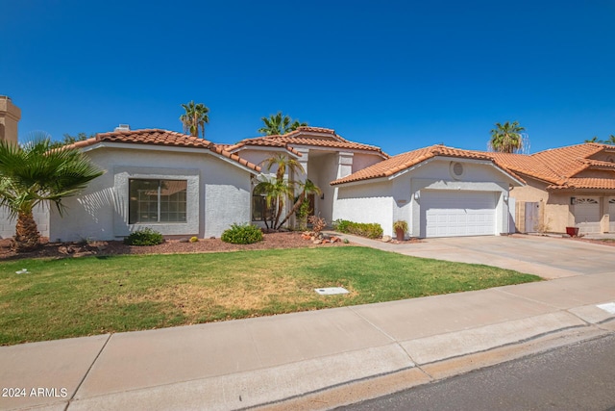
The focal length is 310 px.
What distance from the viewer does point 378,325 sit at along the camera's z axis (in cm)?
462

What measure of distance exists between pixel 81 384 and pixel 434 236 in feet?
48.5

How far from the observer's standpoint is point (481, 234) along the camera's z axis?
16219 mm

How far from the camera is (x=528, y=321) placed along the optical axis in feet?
16.1

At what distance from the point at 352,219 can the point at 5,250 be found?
14362 mm

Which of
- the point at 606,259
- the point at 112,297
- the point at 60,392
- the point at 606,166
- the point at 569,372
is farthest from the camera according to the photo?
the point at 606,166

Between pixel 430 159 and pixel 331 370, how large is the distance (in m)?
13.0

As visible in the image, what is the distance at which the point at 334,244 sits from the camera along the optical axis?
1277 cm

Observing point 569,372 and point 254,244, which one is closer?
point 569,372

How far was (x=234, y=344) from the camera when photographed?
4.00 meters

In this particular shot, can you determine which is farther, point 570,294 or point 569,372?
point 570,294

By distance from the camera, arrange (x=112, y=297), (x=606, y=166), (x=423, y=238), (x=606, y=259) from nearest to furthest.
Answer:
(x=112, y=297), (x=606, y=259), (x=423, y=238), (x=606, y=166)

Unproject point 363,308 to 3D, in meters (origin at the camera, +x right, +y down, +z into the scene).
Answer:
(0.95, 1.74, 5.30)

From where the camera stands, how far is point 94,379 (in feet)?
10.5

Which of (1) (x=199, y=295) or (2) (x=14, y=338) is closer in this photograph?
(2) (x=14, y=338)

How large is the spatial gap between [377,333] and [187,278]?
4.30 meters

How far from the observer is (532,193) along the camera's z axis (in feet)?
63.0

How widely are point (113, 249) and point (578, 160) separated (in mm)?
26869

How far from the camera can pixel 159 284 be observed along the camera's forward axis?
6281 mm

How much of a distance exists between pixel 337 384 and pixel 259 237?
9257 millimetres

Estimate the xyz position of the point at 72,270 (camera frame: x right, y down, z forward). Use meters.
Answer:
(-5.47, 1.52, 7.29)

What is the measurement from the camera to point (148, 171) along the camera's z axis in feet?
39.1

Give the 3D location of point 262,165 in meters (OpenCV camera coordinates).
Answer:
(-2.43, -2.20, 17.06)
